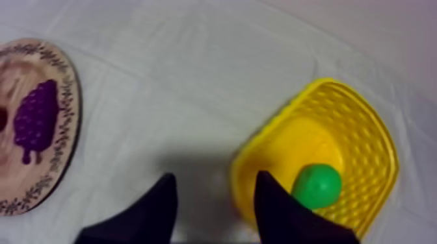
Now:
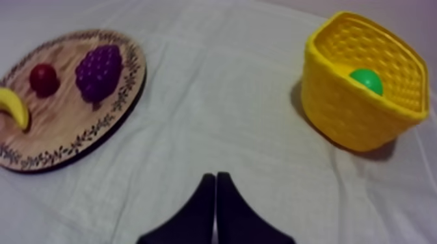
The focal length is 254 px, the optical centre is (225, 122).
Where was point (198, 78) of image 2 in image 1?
[129, 131]
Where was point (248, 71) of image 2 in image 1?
[185, 124]
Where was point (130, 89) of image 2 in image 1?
[64, 145]
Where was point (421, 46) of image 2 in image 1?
[424, 84]
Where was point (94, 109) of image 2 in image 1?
[37, 161]
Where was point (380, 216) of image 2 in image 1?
out of view
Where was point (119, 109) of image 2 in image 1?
[56, 171]
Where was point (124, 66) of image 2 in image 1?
[60, 108]
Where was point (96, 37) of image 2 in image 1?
[37, 54]
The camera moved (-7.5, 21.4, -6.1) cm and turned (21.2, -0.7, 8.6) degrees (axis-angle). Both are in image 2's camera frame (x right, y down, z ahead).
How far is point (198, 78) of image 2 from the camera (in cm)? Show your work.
In image 1: (129, 131)
Lens distortion: too large to triangulate
Depth by eye ≈ 36.3 cm
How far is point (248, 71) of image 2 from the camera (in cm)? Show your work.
In image 1: (185, 124)
Lens distortion: small
With the camera's turn undone = (185, 124) rotated by (-21.2, 0.7, -8.6) degrees = (193, 229)
Parallax in y = 229 − 71 = 158 px
Pixels from centre = 229 − 122 = 107 px
Depth = (focal length × move down − pixels from centre × move ahead) / parallax = (254 × 21.4 − 107 × (-6.1)) / 158 = (5435.6 − (-652.7)) / 158 = 6088.3 / 158 = 38.5 cm
